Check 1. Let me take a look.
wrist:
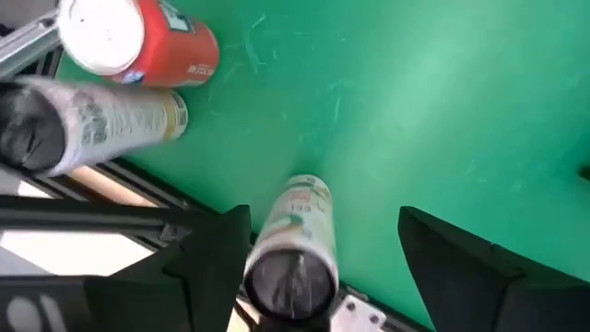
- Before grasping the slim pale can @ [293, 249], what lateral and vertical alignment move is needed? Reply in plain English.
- Go 1.3 cm to the left and 4.5 cm down.
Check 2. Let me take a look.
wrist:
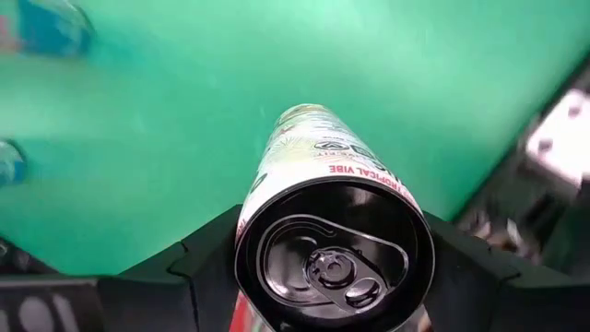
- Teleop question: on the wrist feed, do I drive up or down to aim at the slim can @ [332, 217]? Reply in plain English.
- Go up.
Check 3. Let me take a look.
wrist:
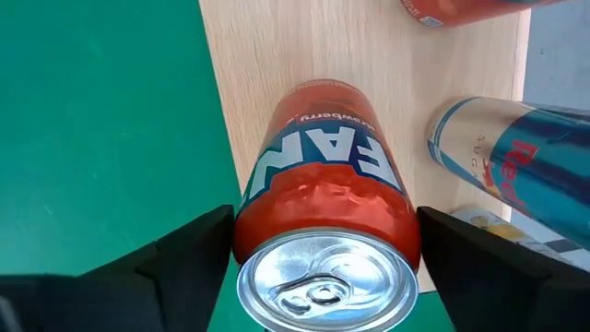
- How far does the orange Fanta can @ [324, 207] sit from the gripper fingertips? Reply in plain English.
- Something like 3.5 cm.
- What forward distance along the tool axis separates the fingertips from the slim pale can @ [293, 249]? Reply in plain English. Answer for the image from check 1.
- 4.3 cm ahead.
